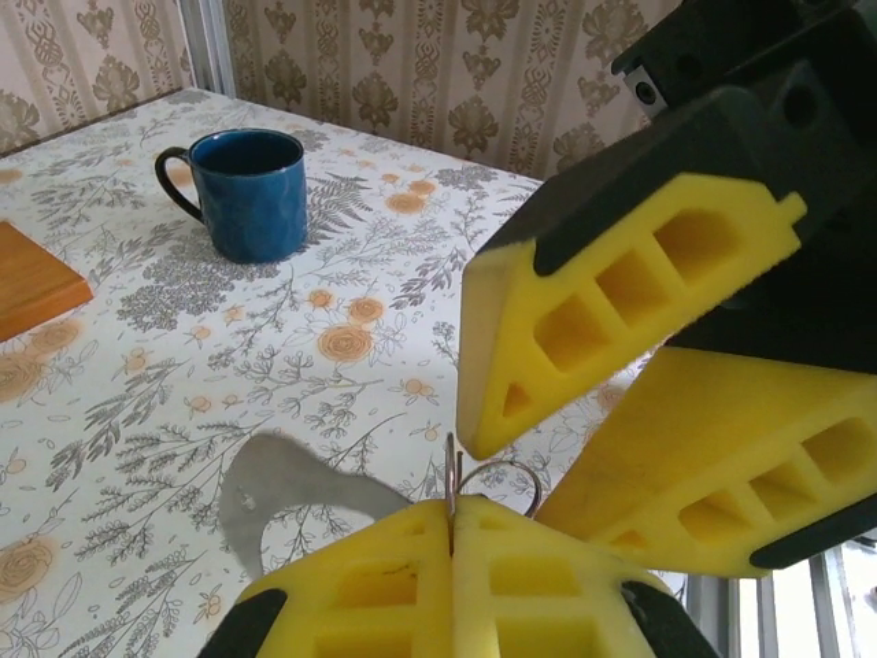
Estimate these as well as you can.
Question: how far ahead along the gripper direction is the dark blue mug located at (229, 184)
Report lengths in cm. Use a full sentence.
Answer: The dark blue mug located at (229, 184) lies ahead of the gripper tips, along the gripper axis, by 33.5 cm.

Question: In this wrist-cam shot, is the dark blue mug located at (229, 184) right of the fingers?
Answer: no

